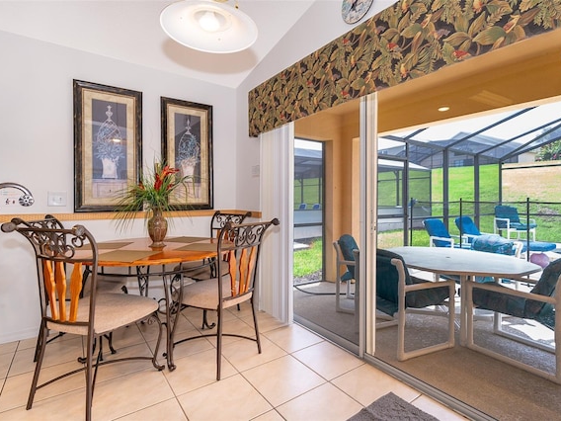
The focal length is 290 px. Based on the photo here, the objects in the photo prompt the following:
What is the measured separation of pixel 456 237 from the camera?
2474mm

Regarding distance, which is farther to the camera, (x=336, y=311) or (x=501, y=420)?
(x=336, y=311)

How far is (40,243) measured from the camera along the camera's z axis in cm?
164

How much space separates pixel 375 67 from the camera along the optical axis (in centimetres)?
183

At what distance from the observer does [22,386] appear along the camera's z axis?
6.26ft

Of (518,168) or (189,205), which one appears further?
(189,205)

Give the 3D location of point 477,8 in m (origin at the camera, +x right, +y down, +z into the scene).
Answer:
(0.91, -0.94, 1.34)

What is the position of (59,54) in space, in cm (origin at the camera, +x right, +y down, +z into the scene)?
(-194, -137, 264)

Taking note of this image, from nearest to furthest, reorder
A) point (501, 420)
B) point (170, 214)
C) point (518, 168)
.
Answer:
1. point (501, 420)
2. point (518, 168)
3. point (170, 214)

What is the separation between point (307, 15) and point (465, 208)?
2081 millimetres

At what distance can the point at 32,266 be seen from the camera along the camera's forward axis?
260cm

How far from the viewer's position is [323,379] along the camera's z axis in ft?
6.37

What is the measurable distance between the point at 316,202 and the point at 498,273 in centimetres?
172

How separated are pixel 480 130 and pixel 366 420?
216cm

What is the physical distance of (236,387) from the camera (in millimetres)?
1878

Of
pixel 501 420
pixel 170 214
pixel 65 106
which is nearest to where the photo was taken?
pixel 501 420

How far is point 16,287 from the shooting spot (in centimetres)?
254

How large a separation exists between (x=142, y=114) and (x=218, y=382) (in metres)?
2.59

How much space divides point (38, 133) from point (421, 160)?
10.8 feet

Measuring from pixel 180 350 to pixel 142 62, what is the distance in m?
2.75

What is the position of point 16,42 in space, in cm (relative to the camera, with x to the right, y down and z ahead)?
(-218, -139, 249)

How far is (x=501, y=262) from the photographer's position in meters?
2.08
